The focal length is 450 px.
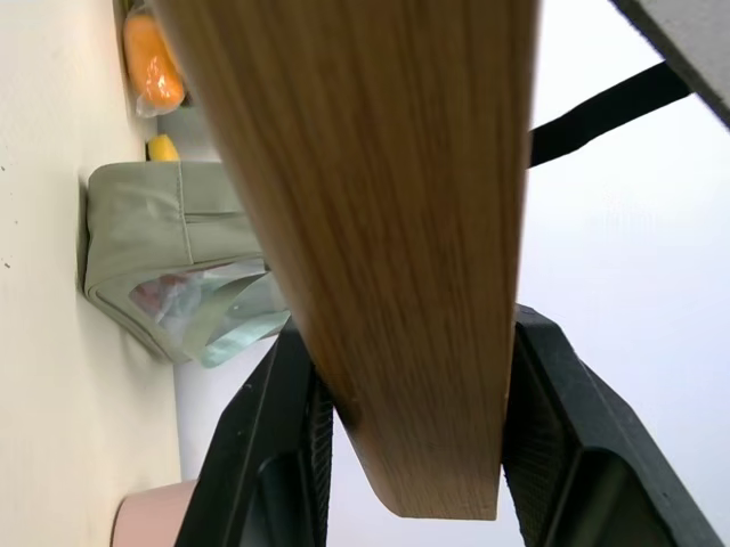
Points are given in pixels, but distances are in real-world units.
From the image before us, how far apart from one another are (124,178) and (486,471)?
328mm

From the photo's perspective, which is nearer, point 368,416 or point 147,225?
point 368,416

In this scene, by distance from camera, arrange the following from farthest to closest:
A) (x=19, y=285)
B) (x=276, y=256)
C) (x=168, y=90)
1. (x=168, y=90)
2. (x=19, y=285)
3. (x=276, y=256)

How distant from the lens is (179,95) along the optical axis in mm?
477

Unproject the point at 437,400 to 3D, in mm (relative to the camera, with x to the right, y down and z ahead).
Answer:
(11, 19, 65)

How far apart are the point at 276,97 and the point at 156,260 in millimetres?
296

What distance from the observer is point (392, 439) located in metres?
0.074

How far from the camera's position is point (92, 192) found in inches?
12.96

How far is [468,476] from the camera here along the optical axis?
0.083m

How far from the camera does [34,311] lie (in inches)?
9.93

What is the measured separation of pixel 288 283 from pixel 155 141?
56.4cm

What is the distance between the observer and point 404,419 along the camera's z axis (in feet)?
0.228

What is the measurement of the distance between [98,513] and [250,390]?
0.329m

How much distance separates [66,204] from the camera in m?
0.312

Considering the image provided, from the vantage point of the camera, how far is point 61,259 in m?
0.291

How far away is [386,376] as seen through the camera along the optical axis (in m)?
0.063

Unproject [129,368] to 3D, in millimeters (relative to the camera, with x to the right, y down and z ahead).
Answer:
(-212, 88, 412)

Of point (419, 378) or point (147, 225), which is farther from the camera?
point (147, 225)

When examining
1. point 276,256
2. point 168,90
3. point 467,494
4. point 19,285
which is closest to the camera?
point 276,256

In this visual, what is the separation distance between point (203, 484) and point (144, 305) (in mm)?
331

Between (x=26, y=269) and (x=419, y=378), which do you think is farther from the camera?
(x=26, y=269)

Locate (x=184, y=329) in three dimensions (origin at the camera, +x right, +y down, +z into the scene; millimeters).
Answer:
(-156, 51, 401)

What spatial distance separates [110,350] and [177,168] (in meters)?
0.162
